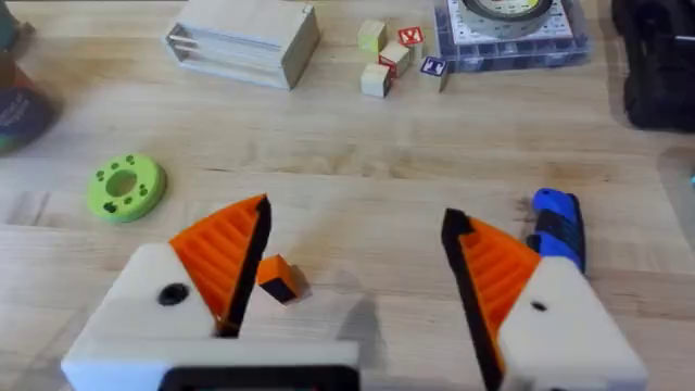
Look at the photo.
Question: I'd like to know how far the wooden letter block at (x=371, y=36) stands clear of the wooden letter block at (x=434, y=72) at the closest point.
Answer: 2.9 inches

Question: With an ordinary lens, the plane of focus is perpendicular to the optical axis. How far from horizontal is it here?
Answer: 27 deg

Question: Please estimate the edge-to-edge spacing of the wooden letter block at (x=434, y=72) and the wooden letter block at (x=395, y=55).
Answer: 0.9 inches

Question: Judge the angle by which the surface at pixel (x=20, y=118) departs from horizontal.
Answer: 84 deg

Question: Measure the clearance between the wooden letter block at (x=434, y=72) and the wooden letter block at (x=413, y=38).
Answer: 1.1 inches

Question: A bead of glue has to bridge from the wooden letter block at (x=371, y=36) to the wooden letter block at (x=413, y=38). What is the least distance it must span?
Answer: 0.8 inches

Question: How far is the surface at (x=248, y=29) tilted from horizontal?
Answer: 3 deg

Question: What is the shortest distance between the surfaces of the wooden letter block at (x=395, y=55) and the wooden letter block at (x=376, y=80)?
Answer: 0.4 inches

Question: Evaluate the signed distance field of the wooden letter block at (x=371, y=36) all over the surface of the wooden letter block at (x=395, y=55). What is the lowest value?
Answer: 0.9 inches

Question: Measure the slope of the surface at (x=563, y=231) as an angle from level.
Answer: 5 deg

